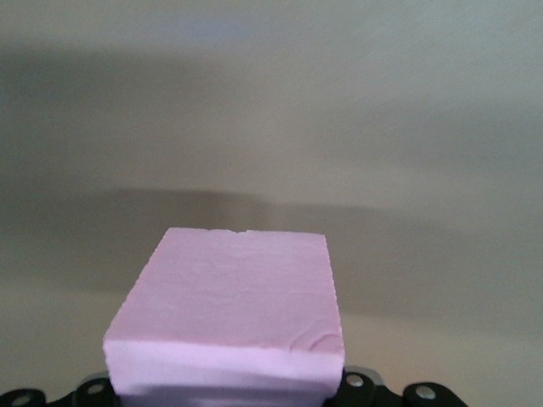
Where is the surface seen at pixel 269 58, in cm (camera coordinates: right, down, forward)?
(-0.1, -7.0, 17.9)

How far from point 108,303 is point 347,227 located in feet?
0.510

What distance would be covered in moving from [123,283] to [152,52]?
0.444ft

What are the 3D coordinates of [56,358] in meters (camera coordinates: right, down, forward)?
(-0.148, 0.107, 0.250)

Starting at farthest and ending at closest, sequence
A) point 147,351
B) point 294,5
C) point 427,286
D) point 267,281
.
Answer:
point 427,286 > point 294,5 > point 267,281 > point 147,351

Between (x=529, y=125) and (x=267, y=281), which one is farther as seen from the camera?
(x=529, y=125)

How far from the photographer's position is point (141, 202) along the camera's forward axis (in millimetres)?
204

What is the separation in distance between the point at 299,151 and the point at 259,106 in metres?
0.032

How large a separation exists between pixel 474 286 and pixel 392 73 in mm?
145

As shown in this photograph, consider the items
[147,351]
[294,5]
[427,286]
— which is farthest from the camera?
[427,286]

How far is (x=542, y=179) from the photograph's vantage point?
8.16 inches

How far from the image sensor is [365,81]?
0.184m

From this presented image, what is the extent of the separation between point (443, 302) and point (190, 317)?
0.194 metres

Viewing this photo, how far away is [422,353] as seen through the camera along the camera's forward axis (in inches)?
10.16

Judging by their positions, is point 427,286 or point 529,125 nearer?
point 529,125

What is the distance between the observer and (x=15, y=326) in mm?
237

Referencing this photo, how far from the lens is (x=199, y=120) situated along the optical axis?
0.189 metres

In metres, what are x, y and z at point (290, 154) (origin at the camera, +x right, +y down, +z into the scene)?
(0.010, -0.026, 0.198)

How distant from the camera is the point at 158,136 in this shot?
0.627ft

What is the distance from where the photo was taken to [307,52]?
17.8 cm

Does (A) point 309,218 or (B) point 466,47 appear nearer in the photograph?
(B) point 466,47

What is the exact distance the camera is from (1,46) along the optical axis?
17.2 centimetres
